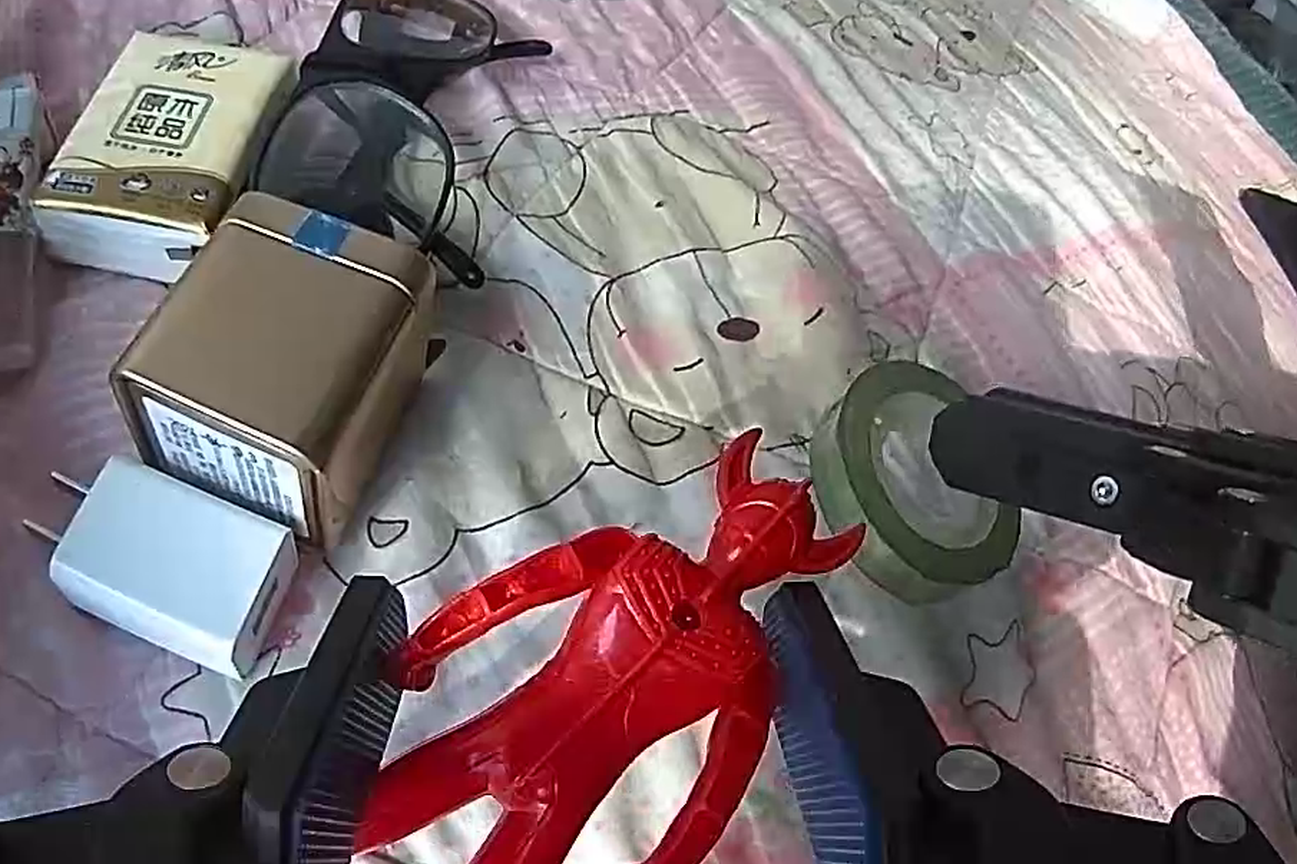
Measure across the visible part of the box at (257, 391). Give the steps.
Real size ≈ 6.1 cm
Opposite edges: (209, 489), (343, 222)
Apparent size = √((343 − 209)² + (489 − 222)²) = 299 px
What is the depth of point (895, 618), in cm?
20.1
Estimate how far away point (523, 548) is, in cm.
19.1
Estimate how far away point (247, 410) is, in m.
0.147
